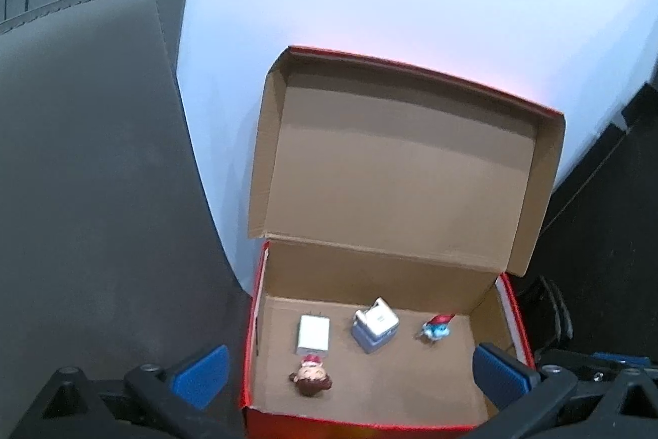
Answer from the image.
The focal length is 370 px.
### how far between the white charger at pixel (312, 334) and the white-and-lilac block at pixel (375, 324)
8.0 cm

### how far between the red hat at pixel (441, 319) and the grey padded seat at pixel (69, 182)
43.2 cm

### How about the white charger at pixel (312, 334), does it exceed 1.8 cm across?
Yep

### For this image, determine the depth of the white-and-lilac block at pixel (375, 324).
45.7 cm

